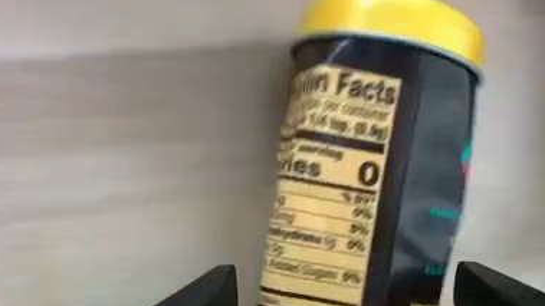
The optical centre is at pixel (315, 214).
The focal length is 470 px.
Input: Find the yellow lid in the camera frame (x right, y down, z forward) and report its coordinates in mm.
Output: [16, -40, 98]
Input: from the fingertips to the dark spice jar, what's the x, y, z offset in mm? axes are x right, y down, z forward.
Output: [-1, -15, -12]
